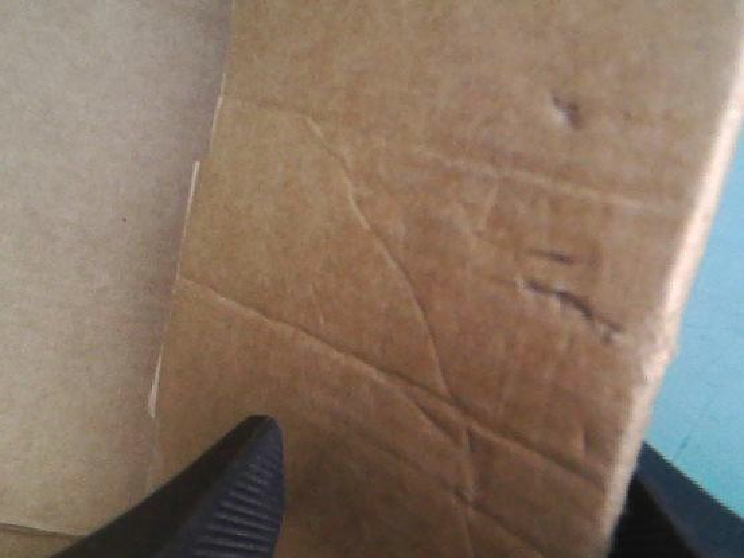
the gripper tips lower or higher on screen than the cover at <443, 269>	Lower.
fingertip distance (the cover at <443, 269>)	4.0 centimeters.
